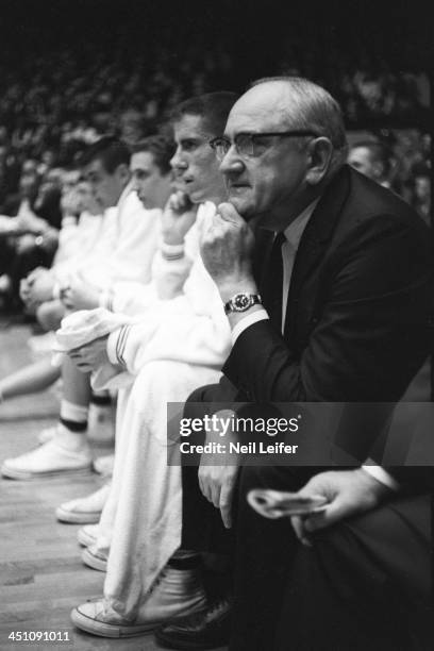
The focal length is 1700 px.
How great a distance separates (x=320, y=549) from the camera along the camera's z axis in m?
2.64

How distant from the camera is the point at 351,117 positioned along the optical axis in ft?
14.3

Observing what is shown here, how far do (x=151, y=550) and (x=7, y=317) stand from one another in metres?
2.75

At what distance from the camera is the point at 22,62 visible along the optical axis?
426cm

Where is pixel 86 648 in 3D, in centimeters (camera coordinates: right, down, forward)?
(-26, 64, 337)

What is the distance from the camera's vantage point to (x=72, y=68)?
4480 mm

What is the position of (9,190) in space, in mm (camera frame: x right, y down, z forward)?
(-587, -380, 4797)

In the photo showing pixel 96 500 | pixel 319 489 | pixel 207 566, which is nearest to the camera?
pixel 319 489

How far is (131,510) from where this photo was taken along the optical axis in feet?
11.2

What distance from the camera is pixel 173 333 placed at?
359cm

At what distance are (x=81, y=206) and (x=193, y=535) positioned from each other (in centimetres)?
208

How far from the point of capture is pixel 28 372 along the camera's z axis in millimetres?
6426

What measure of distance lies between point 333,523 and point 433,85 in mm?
1286

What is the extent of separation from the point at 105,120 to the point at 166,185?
14.3 inches

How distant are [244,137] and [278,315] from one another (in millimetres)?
380

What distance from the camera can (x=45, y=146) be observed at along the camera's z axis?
4.79m

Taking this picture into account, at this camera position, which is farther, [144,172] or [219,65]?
[144,172]

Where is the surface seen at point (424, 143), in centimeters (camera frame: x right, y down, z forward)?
(55, -48, 451)

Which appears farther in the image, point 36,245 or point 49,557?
point 36,245

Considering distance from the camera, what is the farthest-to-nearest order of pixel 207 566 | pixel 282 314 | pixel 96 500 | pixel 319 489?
pixel 96 500 → pixel 207 566 → pixel 282 314 → pixel 319 489

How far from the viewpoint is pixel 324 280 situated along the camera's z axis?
2.85 meters

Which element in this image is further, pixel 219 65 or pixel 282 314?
pixel 219 65

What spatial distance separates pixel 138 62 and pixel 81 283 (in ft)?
2.24
